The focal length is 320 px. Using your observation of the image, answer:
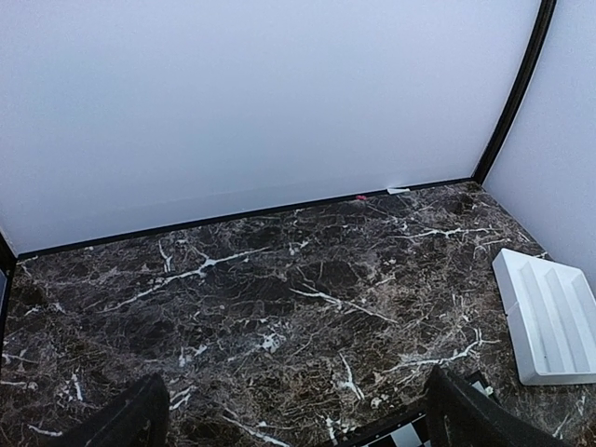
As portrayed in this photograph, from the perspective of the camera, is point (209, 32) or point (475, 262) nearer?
point (209, 32)

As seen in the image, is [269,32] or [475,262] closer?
[269,32]

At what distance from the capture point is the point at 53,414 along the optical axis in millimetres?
271

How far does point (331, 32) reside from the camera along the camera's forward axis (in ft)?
1.413

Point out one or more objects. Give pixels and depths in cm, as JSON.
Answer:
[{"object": "table", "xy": [279, 279], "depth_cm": 48.4}]

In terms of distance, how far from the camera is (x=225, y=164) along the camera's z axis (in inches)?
20.74

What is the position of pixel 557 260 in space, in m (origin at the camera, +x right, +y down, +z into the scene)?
(0.715, 0.094, 0.642)

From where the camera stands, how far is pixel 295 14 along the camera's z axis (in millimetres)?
393

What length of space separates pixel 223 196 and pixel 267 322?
25.2 cm

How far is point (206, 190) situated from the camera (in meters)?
0.548

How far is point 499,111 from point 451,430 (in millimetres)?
904

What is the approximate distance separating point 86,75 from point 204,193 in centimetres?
28.5

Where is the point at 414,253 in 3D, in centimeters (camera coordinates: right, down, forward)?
(23.1, 5.3, 56.0)

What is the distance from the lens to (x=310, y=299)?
46.4 cm

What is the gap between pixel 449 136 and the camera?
2.283 feet

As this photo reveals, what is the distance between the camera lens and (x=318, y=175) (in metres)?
0.626

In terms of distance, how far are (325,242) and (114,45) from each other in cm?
45.5
